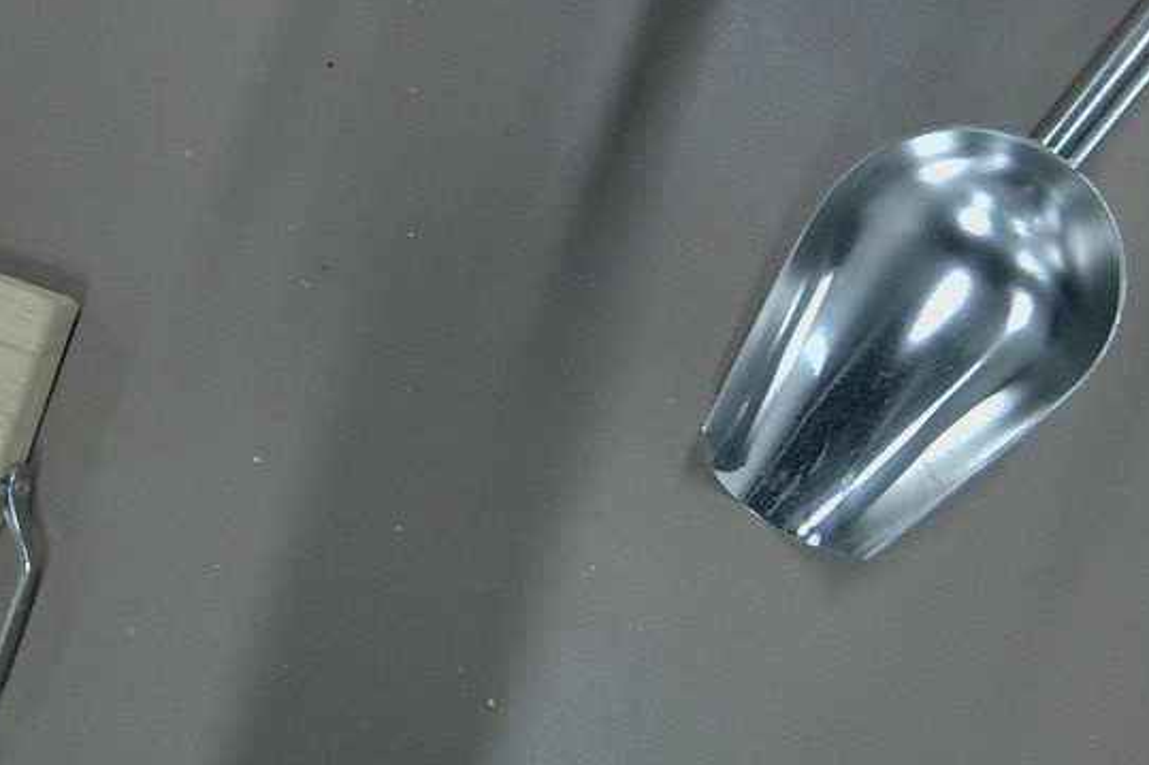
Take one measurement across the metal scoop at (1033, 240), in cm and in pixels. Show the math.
Real span ≈ 8.0 cm
Opposite edges: (938, 130), (1114, 333)
Span in pixels = sqrt((1114 - 938)^2 + (333 - 130)^2) = 269 px
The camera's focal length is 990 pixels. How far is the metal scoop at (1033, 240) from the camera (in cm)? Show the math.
Depth = focal length * real span / span in pixels = 990 * 8.0 / 269 = 29.4 cm
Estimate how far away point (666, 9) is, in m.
0.345
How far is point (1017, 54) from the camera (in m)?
0.340
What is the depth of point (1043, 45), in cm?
34.0
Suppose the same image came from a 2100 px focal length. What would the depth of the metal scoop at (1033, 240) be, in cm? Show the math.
Depth = focal length * real span / span in pixels = 2100 * 8.0 / 269 = 62.5 cm
